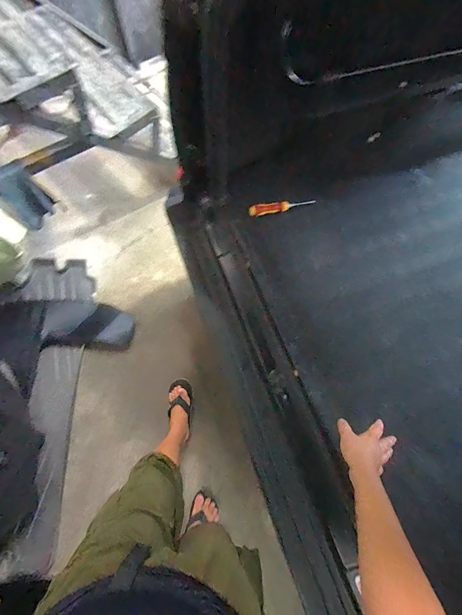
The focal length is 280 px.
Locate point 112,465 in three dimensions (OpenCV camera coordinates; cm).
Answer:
(-51.0, 68.0, 120.4)

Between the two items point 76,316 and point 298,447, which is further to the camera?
point 76,316

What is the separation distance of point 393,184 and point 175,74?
73.6 centimetres

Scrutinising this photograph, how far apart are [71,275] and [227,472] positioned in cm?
127.1

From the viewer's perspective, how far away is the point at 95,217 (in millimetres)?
1670

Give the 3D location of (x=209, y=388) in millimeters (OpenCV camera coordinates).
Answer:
(-103, 394, 1357)

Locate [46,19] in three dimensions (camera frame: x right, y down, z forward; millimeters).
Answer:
(-919, -1437, 1394)

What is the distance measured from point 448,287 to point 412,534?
647 mm

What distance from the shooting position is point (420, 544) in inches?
25.63

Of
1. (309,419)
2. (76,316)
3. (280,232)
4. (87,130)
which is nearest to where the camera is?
(309,419)

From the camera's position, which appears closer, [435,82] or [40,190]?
[435,82]

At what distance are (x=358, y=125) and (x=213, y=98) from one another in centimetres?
46.0

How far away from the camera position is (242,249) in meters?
0.88

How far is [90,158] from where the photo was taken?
65.70 inches

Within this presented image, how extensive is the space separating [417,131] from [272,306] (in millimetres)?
739

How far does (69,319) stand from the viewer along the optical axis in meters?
1.41

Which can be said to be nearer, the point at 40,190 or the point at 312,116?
the point at 312,116

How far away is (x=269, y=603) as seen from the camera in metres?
0.99

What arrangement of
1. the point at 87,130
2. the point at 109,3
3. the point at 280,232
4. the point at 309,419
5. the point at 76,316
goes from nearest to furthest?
1. the point at 309,419
2. the point at 280,232
3. the point at 87,130
4. the point at 76,316
5. the point at 109,3

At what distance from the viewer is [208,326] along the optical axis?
1.40 metres

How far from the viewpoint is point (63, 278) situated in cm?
150.1

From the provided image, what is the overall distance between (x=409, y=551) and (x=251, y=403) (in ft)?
1.64

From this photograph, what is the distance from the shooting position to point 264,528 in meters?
1.12
